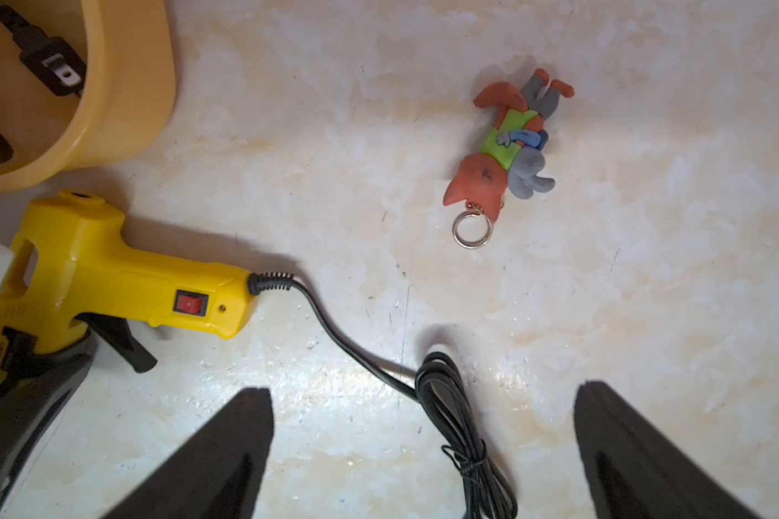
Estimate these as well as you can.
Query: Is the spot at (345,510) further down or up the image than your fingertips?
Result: Down
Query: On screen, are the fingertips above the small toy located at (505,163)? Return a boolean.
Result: False
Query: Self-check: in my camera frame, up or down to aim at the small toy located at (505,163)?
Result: Up
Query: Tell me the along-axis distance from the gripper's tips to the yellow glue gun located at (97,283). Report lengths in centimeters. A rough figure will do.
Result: 8 centimeters
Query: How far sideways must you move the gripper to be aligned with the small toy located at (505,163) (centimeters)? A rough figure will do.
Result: Right: 4 centimeters
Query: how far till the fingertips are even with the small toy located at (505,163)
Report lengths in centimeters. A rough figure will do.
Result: 11 centimeters
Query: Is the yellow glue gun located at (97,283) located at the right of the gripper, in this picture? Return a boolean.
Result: False
